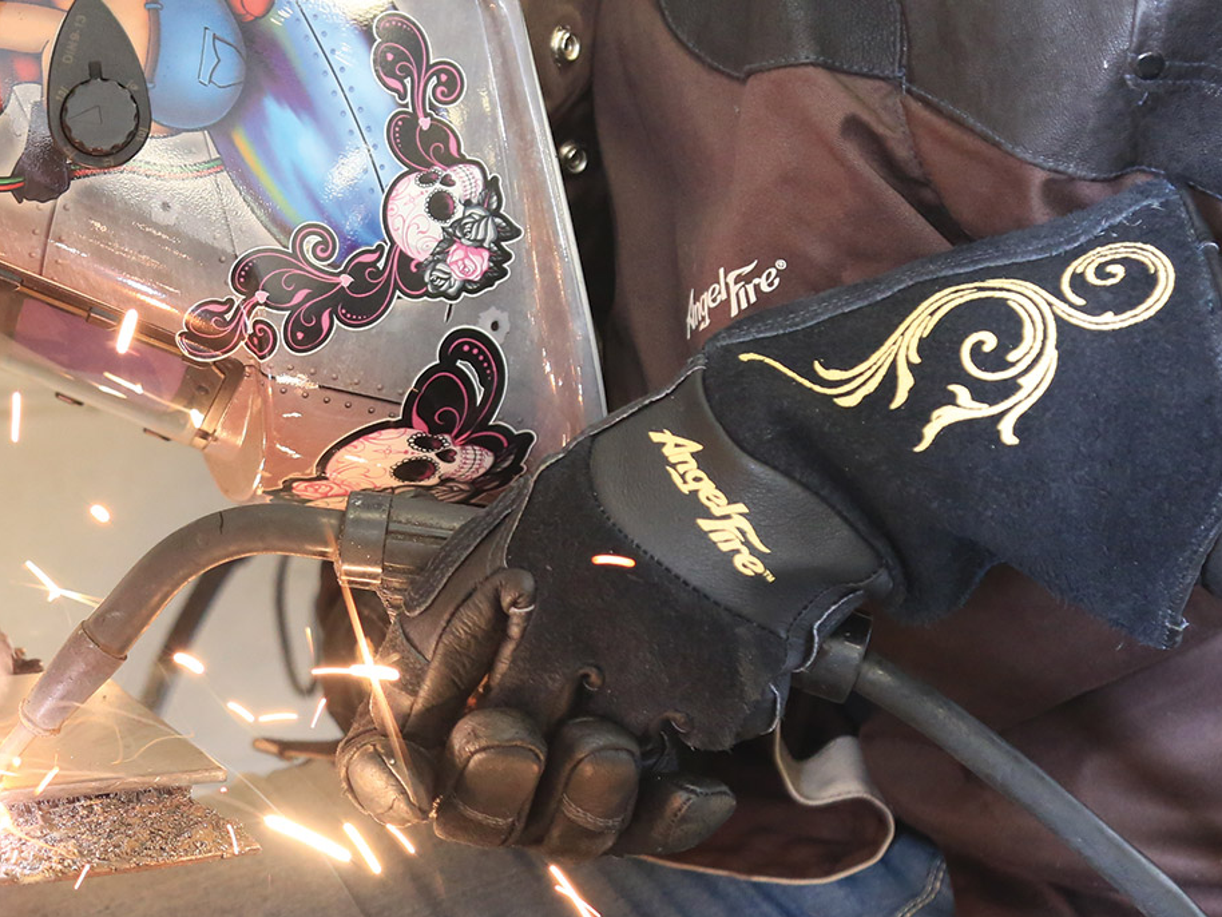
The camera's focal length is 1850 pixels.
Which is farther out, the spot at pixel 778,194 or the glove cuff? the spot at pixel 778,194
Tell me how much more distant the spot at pixel 205,43 is than the spot at pixel 718,563. In millimeters, please. Don't use digits. eighty-nine millimetres
How far off is the leather welding glove located at 814,521 from whoever took this picture (millimeters)? Don't use digits. five hundred nine millimetres
From this vantage point, how far off is the welding gun neck (millimeters)? Don't use digits. six hundred fourteen millimetres
